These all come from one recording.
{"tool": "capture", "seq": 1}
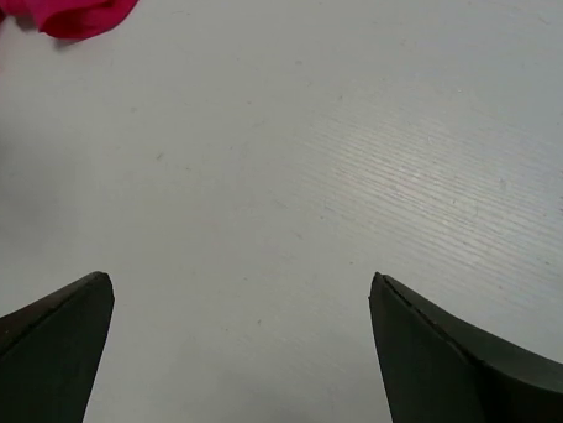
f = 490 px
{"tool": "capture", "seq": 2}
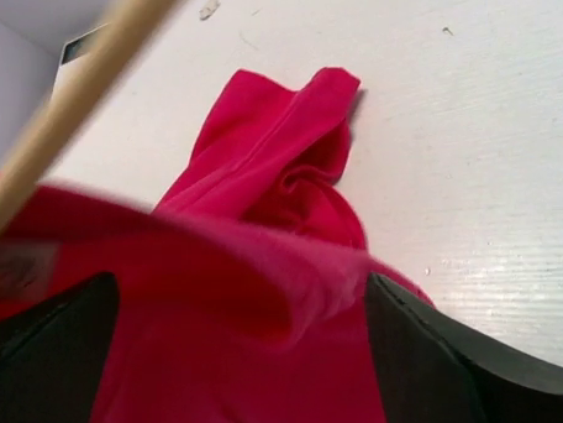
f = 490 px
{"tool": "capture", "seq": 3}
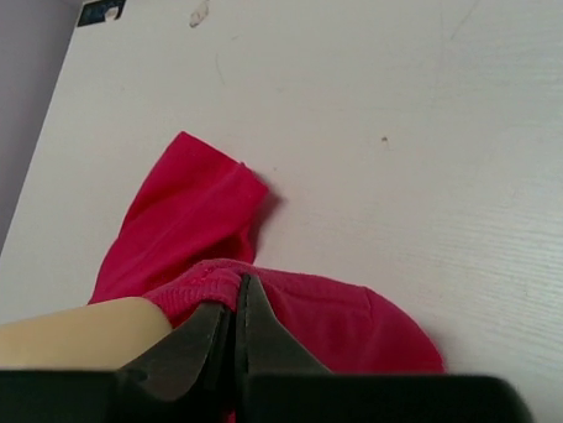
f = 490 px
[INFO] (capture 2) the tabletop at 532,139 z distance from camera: 11.9 in
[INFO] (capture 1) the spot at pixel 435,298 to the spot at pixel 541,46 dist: 6.4 in
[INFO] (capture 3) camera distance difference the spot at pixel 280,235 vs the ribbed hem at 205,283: 8.3 in
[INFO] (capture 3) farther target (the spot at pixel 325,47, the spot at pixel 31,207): the spot at pixel 31,207
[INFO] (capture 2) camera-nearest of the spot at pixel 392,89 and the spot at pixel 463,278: the spot at pixel 463,278
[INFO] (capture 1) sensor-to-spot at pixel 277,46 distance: 13.7 in
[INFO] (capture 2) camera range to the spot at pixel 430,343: 3.8 in
